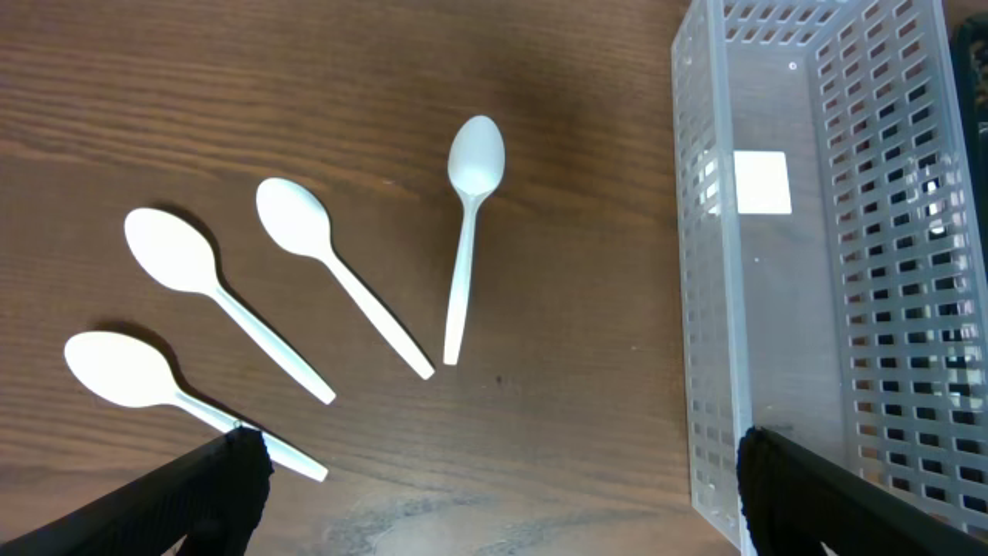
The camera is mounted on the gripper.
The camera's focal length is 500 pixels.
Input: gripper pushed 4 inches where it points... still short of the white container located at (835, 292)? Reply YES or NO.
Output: YES
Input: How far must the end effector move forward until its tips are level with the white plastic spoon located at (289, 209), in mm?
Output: approximately 240 millimeters
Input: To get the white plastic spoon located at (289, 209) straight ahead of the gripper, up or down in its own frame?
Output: down
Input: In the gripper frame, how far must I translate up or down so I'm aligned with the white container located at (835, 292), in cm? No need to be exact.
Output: down 8 centimeters
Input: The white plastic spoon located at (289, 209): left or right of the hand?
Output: left
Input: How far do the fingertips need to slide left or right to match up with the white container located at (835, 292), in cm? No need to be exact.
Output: right 23 centimeters
